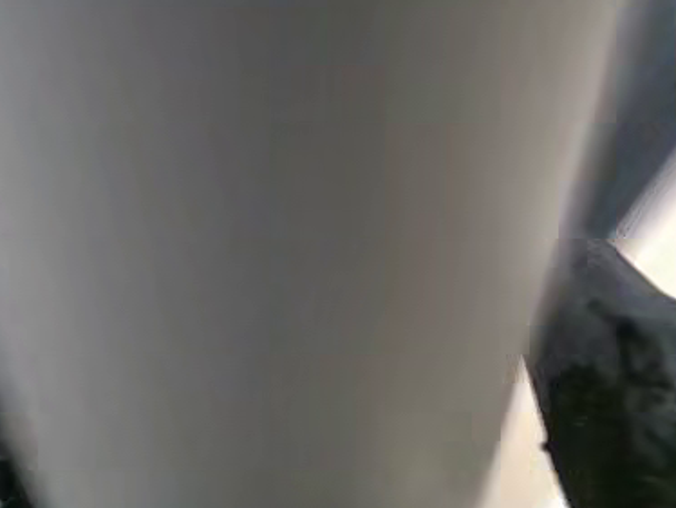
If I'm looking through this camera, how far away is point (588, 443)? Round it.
Roughly 3 in.
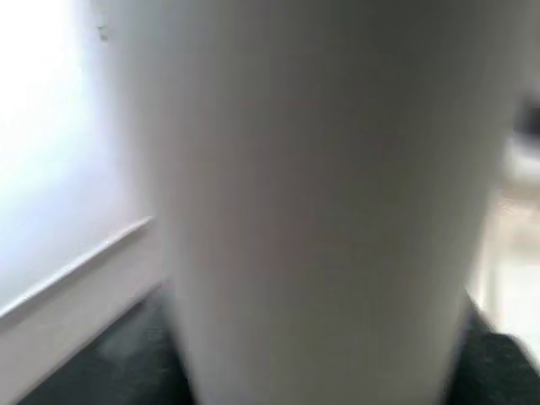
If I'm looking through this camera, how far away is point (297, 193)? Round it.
Roughly 2 in.
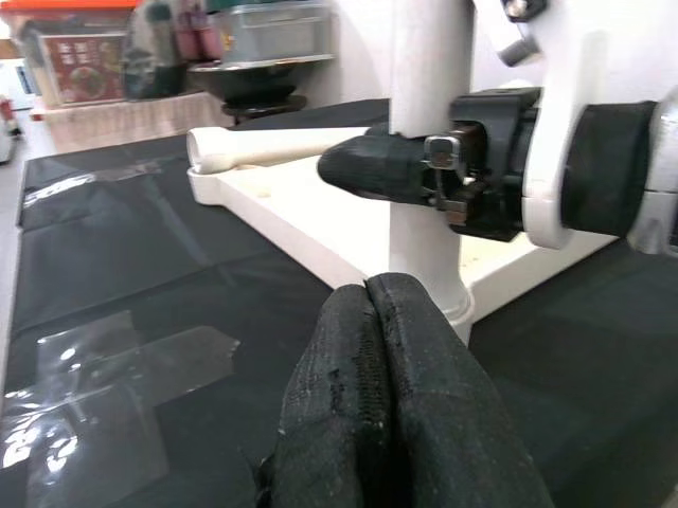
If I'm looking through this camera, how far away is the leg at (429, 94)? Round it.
Roughly 7 in.
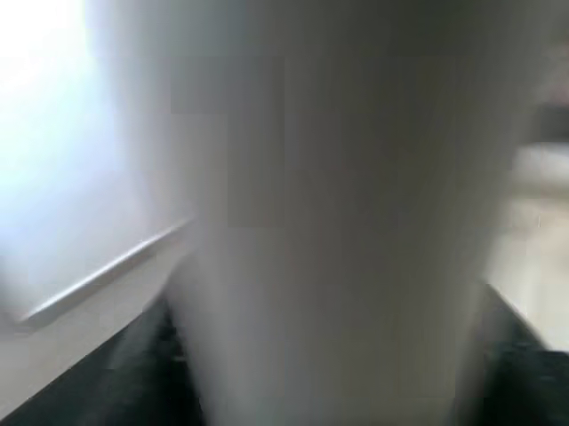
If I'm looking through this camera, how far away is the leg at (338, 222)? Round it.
Roughly 2 in.
